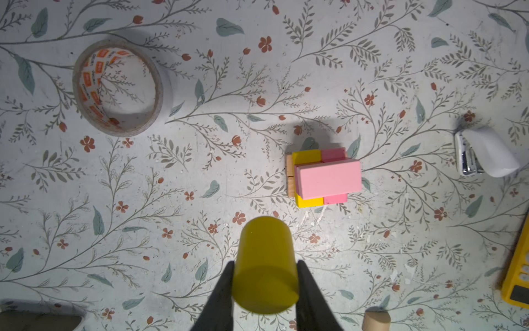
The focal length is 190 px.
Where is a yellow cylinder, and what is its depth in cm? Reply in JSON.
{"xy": [265, 290], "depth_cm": 7.7}
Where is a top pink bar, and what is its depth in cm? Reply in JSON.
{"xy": [329, 178], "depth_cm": 18.1}
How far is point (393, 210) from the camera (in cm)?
25.4
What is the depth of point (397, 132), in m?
0.24
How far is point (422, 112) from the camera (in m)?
0.24
